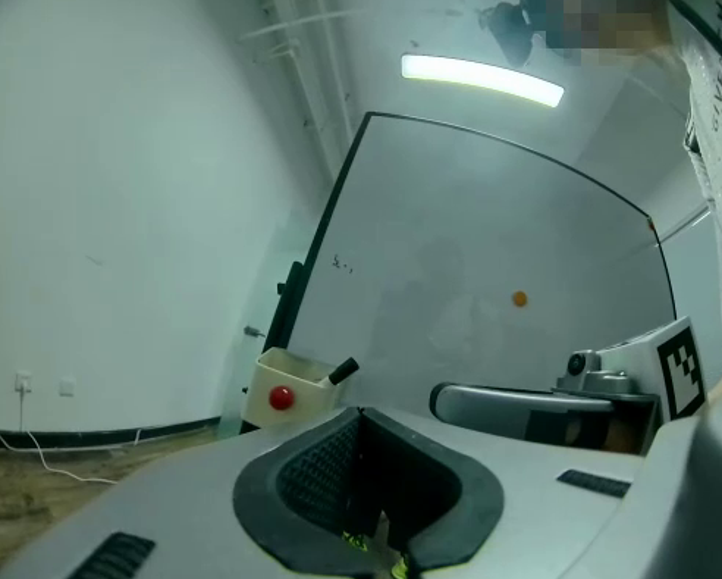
- Locate a marker with one point. Not visible? Then just say "n/a".
- (341,368)
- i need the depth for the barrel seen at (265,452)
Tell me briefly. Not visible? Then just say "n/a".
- n/a
